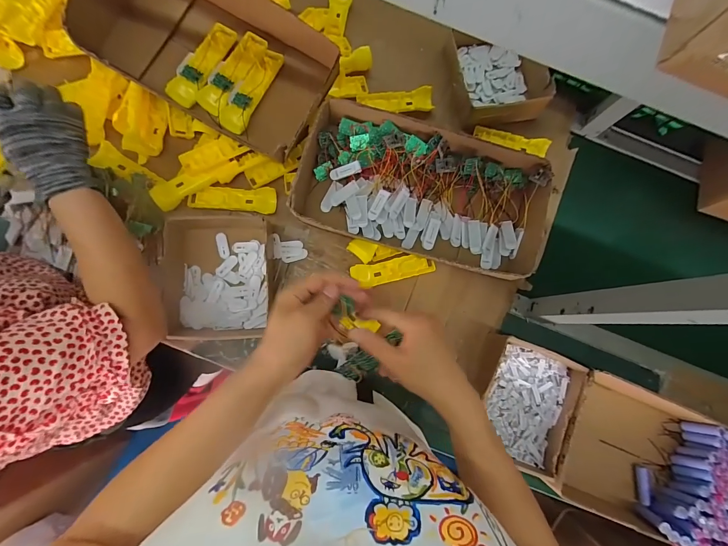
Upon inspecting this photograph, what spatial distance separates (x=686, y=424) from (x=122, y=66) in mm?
1245

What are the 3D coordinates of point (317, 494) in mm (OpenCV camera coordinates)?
(-30, 141, 209)

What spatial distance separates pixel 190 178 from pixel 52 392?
384mm

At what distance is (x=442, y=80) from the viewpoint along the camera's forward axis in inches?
27.84

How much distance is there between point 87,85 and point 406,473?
0.782 meters

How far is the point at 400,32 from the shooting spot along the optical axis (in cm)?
69.7

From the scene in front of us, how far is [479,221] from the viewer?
603mm

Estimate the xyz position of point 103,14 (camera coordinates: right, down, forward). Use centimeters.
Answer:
(-44.8, -44.5, 56.3)

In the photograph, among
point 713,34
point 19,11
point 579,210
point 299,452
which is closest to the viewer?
point 713,34

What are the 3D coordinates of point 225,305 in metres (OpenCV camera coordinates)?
(-0.253, 0.060, 0.598)

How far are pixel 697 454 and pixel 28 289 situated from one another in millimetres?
1078

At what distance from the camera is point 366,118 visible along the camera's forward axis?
0.578m

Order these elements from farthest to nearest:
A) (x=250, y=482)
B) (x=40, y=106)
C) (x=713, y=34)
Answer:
(x=40, y=106), (x=250, y=482), (x=713, y=34)

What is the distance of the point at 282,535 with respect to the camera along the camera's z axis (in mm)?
184

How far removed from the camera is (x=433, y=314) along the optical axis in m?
0.644

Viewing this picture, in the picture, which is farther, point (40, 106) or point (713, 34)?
point (40, 106)

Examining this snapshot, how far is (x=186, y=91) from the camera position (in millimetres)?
580

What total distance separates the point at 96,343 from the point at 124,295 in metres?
0.068

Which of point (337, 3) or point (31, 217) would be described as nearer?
point (31, 217)

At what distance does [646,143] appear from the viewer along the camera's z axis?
687 millimetres

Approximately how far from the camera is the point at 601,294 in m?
0.514

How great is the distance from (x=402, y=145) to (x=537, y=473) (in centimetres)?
61.9

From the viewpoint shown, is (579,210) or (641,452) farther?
(579,210)
